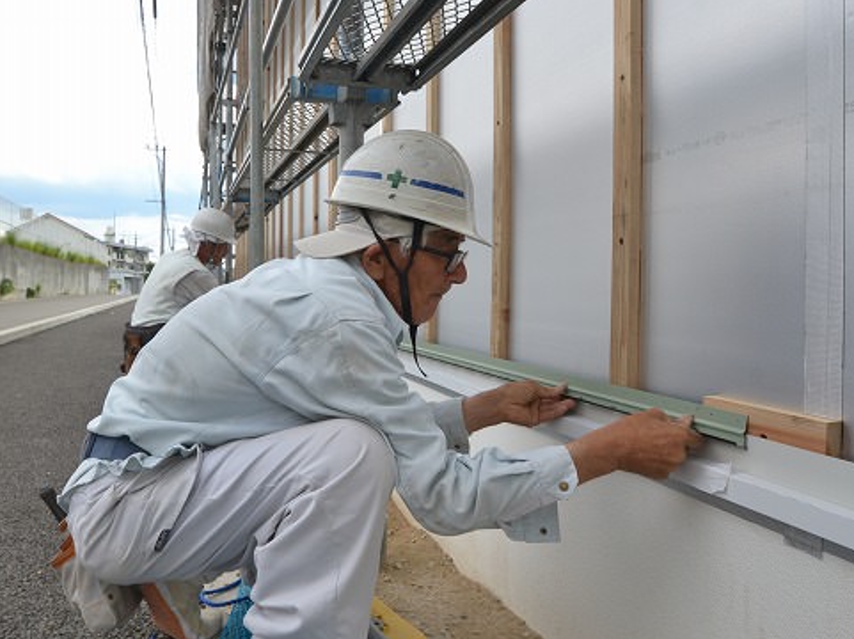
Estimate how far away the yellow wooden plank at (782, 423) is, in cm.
145.7
